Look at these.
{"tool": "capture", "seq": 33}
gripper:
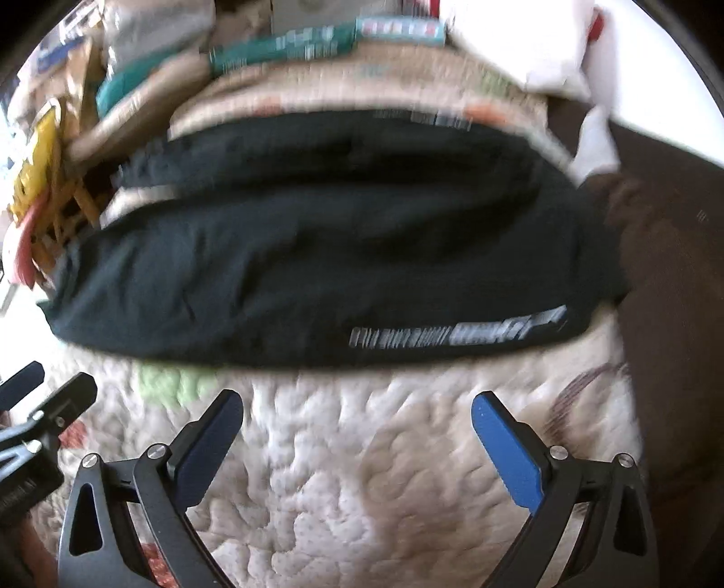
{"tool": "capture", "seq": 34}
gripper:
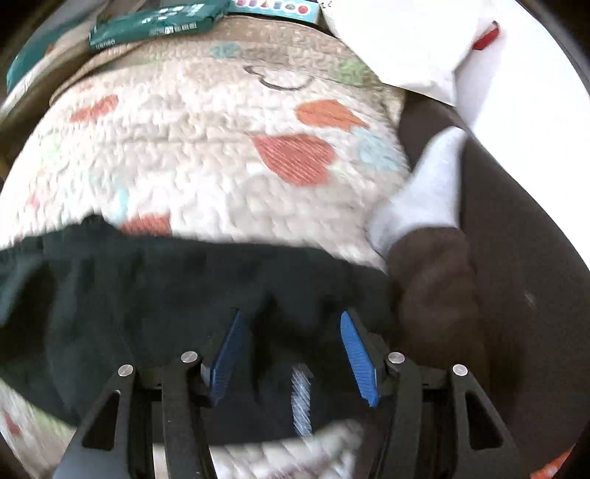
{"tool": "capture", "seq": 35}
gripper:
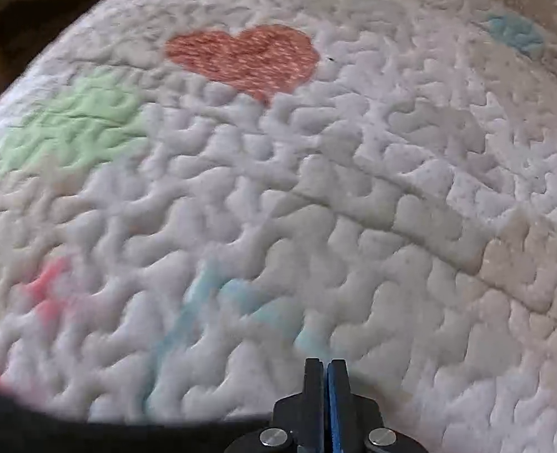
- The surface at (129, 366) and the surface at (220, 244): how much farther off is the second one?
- 23 millimetres
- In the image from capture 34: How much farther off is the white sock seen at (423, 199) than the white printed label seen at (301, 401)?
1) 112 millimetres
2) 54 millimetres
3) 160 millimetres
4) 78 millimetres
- 4
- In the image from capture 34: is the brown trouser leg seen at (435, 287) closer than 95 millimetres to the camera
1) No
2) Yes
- 1
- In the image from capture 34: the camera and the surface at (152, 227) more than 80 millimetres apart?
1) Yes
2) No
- 1
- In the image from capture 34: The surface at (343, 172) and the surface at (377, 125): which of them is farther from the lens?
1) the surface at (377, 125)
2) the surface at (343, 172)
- 1
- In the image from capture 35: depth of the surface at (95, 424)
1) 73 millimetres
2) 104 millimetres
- 2
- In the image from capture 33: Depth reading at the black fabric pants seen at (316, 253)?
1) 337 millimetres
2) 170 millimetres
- 2
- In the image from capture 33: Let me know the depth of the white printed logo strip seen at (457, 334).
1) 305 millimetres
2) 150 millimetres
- 2
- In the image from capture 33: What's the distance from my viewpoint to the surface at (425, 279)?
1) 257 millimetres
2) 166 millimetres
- 2
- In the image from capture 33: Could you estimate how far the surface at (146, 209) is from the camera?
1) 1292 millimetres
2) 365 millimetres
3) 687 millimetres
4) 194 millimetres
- 4
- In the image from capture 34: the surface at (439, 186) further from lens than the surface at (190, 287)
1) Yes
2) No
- 1
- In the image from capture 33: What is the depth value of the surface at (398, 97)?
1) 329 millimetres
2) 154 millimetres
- 1
